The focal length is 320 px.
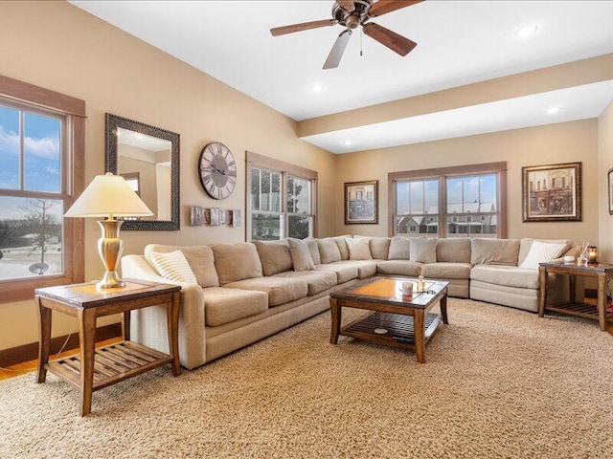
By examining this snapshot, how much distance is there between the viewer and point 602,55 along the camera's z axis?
11.6 feet

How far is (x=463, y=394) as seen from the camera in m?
1.98

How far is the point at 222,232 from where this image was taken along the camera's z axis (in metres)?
4.30

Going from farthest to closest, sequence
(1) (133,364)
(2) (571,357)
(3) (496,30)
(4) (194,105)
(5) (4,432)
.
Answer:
(4) (194,105)
(3) (496,30)
(2) (571,357)
(1) (133,364)
(5) (4,432)

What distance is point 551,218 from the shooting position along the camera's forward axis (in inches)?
200

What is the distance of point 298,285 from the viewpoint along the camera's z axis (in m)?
3.39

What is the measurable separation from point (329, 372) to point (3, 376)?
91.5 inches

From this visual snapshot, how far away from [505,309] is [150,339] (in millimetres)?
4019

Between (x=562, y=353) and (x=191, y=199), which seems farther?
(x=191, y=199)

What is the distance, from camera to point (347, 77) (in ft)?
13.8

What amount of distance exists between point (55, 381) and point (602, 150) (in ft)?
21.8

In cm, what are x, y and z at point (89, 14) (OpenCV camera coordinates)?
(-194, -192, 288)

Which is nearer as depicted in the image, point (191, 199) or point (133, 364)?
point (133, 364)

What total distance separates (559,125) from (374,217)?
10.9ft

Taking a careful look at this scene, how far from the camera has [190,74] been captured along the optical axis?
12.5 ft

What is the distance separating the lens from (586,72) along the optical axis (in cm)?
363

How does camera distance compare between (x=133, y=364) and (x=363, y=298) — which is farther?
(x=363, y=298)

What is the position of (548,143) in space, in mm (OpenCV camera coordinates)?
(3825, -1356, 5094)

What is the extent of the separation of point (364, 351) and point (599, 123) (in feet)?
16.3

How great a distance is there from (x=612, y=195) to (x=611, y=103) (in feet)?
3.89

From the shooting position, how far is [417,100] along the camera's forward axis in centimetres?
469

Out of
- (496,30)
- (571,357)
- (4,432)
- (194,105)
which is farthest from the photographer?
(194,105)

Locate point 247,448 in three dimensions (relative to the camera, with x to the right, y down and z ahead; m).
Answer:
(-0.28, 1.03, 1.52)
